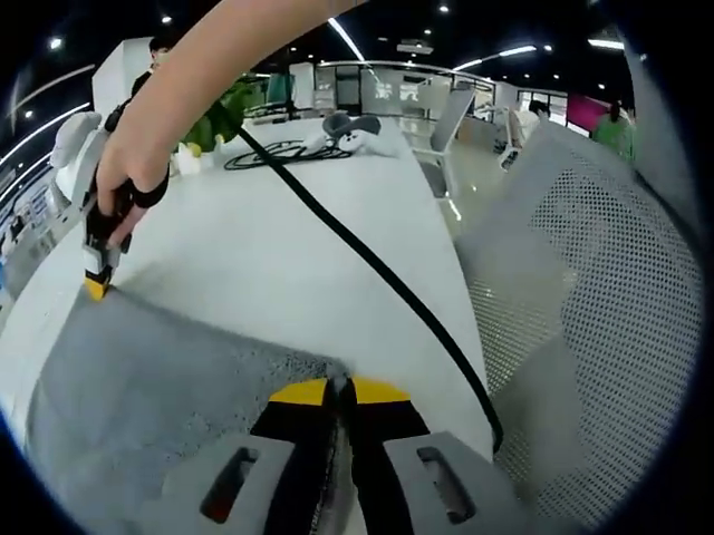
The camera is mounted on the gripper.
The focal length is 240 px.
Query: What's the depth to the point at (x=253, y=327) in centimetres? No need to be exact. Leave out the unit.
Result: 15
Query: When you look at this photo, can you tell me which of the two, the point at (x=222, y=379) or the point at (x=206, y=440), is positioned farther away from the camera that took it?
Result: point at (x=222, y=379)
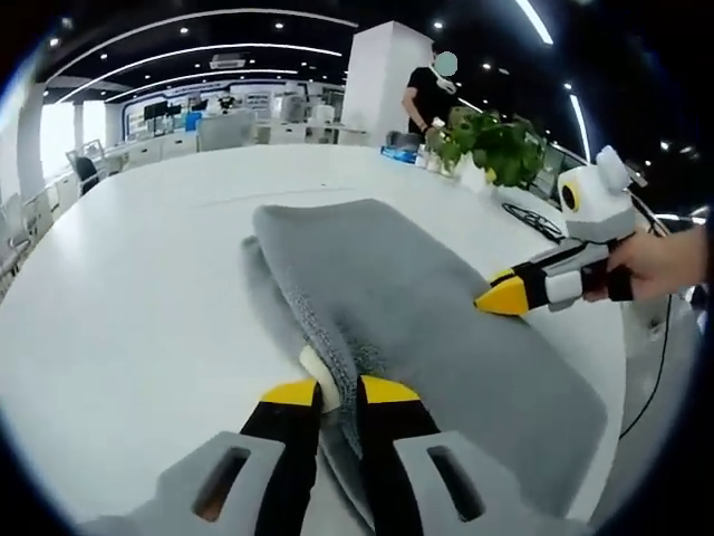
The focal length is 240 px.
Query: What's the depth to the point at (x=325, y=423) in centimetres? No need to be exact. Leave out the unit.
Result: 10
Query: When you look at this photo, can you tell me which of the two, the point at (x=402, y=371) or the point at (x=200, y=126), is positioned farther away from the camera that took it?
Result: point at (x=200, y=126)
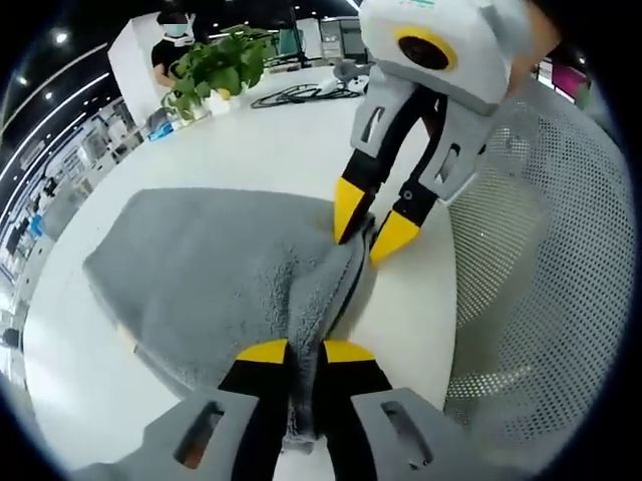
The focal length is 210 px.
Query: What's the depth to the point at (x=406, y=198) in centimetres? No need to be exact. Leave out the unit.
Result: 12
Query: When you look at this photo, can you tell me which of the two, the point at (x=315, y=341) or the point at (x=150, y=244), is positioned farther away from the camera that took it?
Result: point at (x=150, y=244)
